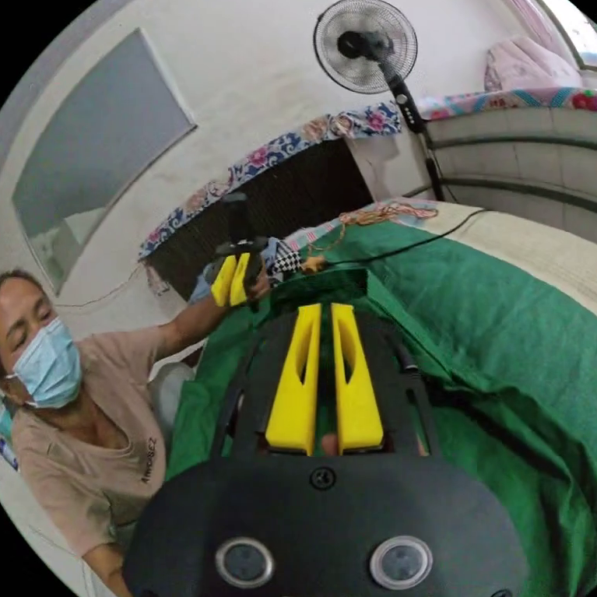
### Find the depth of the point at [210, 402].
~45.5 cm

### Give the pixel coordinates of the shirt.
[499, 369]

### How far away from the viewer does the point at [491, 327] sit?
~22.6 cm

